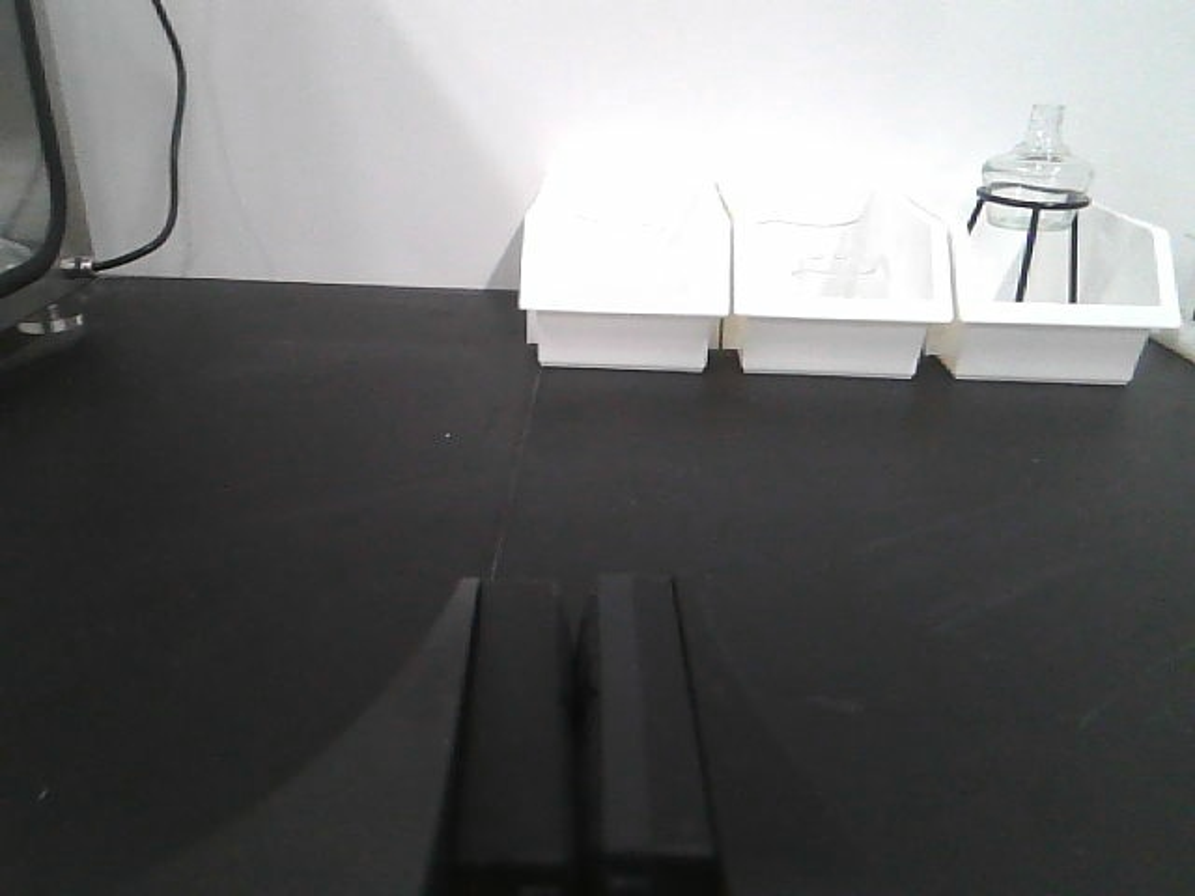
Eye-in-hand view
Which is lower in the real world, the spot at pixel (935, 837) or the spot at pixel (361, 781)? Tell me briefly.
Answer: The spot at pixel (935, 837) is lower.
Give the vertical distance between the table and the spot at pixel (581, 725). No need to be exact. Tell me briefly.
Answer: Its height is 20 cm.
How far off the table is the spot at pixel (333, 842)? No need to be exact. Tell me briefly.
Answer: Its height is 20 cm.
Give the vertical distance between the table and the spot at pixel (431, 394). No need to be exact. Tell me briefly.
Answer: Its height is 0 cm.
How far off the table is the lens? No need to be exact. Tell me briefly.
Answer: It's 26 cm up.
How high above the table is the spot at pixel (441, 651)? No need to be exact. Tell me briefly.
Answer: It's 20 cm up.
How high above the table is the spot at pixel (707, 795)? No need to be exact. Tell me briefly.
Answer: It's 20 cm up.
